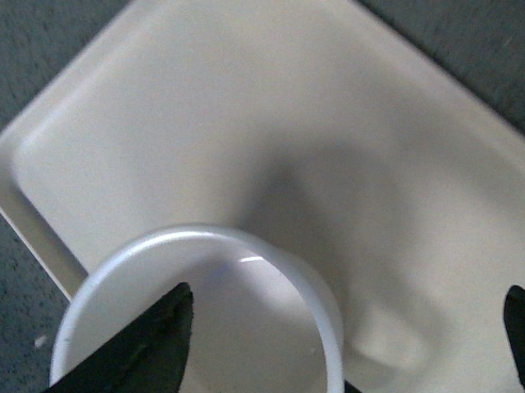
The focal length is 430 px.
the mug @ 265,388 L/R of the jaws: left
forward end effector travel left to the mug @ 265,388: 58 mm
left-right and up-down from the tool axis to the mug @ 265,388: 32 mm left and 113 mm down
